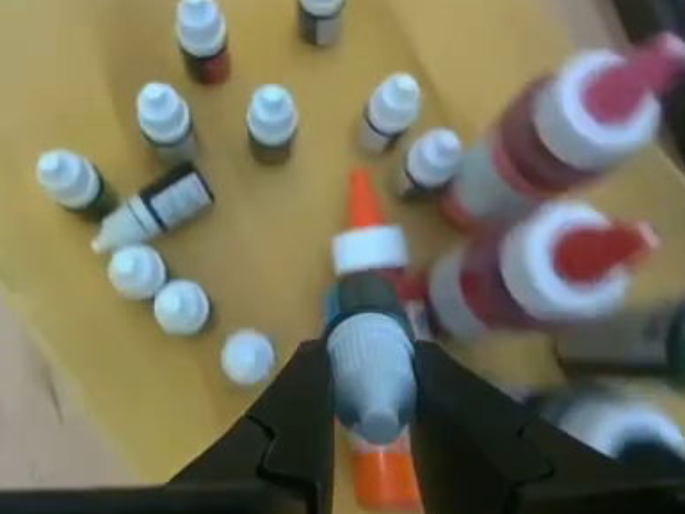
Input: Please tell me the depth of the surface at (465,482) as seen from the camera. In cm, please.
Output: Maybe 7.2 centimeters.
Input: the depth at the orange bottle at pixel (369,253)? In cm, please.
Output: Roughly 20.6 centimeters.
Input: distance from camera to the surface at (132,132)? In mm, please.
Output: Roughly 233 millimeters from the viewpoint.
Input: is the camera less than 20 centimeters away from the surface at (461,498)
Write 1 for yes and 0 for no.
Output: 1
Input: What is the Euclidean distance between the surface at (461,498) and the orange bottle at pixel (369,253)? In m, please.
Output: Estimated: 0.136 meters.
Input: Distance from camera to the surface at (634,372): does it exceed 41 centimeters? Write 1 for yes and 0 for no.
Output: 0
